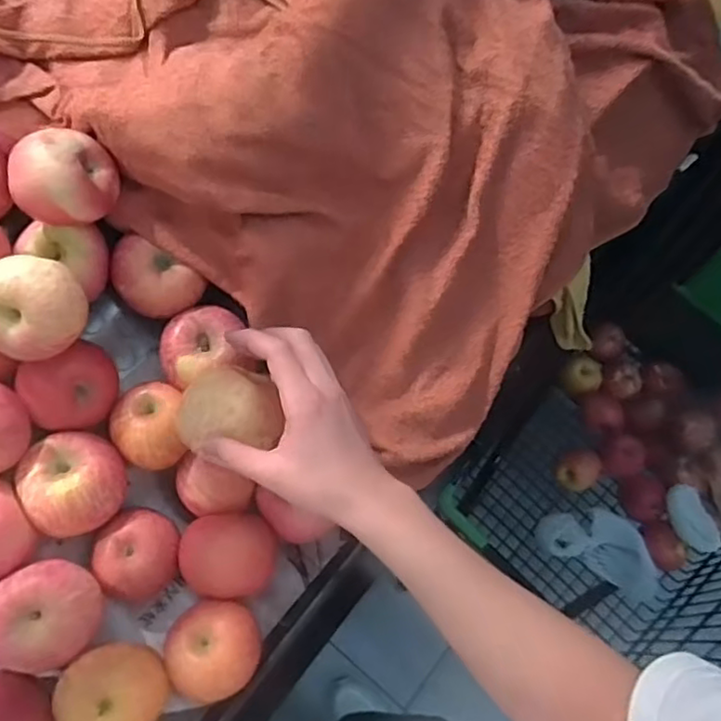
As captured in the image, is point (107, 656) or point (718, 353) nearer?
point (107, 656)

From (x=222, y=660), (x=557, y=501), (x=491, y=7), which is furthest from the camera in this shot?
(x=557, y=501)

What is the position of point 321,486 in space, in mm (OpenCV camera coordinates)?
(-28, 86, 429)

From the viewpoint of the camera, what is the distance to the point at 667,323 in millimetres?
1396

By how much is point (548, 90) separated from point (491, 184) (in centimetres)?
8.5

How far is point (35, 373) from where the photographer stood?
0.496 meters

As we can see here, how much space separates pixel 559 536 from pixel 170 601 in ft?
2.176

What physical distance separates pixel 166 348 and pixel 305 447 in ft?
0.579

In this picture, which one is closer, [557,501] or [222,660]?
[222,660]

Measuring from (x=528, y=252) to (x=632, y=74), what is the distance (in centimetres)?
23.1

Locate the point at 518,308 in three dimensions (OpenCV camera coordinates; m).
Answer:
(0.136, -0.045, 0.563)

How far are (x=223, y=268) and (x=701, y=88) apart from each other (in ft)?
1.758

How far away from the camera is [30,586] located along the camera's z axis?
0.459 meters

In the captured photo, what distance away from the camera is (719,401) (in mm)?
1013

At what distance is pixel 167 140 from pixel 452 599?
1.255 ft

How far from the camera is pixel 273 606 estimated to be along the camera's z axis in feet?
1.754

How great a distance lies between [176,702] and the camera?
49.6 centimetres

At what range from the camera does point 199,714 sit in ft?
1.622

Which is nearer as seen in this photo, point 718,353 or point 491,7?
point 491,7

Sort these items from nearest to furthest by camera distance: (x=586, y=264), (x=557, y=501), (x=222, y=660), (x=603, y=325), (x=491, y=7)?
(x=222, y=660) → (x=491, y=7) → (x=586, y=264) → (x=557, y=501) → (x=603, y=325)

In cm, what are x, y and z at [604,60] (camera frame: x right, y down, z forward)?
(23.4, -29.0, 63.2)

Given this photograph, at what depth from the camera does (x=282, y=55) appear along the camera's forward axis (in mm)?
501

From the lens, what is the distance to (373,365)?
53.0 centimetres
